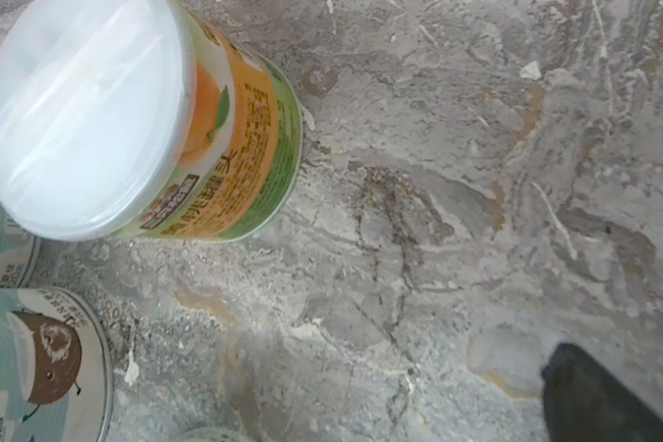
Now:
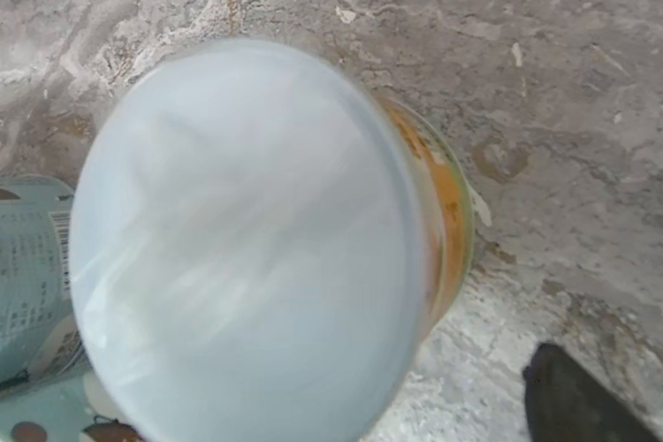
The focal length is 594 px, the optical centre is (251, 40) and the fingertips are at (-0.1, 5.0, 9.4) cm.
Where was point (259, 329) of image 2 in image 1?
[92, 132]
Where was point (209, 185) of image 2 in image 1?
[64, 57]
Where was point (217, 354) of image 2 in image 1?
[68, 154]
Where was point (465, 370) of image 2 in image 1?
[298, 239]
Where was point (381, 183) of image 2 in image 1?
[161, 32]
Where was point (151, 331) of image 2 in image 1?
[29, 153]
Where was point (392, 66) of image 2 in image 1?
[249, 27]
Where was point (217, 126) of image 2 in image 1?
[69, 21]
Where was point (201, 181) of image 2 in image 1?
[59, 55]
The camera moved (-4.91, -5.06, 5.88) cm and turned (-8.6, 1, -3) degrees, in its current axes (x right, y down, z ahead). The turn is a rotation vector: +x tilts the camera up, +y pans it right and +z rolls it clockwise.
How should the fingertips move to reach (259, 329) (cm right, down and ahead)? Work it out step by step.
In image 1: (92, 132)
Lens distortion: small
With the camera's turn undone = (92, 132) rotated by (8.6, -1, 3) degrees = (80, 34)
Disparity in y = 34 - 329 = -295 px
Pixels from centre = 34 - 40 = -6 px
Depth = (focal length * move down - pixels from centre * move ahead) / disparity = (594 * (-5.06) - (-6) * 5.88) / (-295) = (-3005.64 - (-35.28)) / (-295) = -2970.36 / (-295) = 10.1 cm
Right of the camera ≈ 0.1 cm
Down from the camera ≈ 4.6 cm
From the fingertips = (right, down, depth) - fingertips = (0.1, 4.6, 10.1) - (-0.1, 5.0, 9.4) = (0.2, -0.4, 0.7) cm
Would closing now pinch that exact spot? maybe
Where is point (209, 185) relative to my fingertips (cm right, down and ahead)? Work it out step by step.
In image 1: (64, 57)
Lens distortion: small
With the camera's turn undone = (64, 57) rotated by (8.6, -1, 3) degrees = (53, -43)
Disparity in y = -43 - 185 = -228 px
Pixels from centre = -43 - 40 = -83 px
Depth = (focal length * move down - pixels from centre * move ahead) / disparity = (594 * (-5.06) - (-83) * 5.88) / (-228) = (-3005.64 - (-488.04)) / (-228) = -2517.6 / (-228) = 11.0 cm
Right of the camera ≈ -0.8 cm
Down from the camera ≈ 2.5 cm
From the fingertips = (right, down, depth) - fingertips = (-0.8, 2.5, 11.0) - (-0.1, 5.0, 9.4) = (-0.7, -2.5, 1.6) cm
Would closing now pinch that exact spot? no
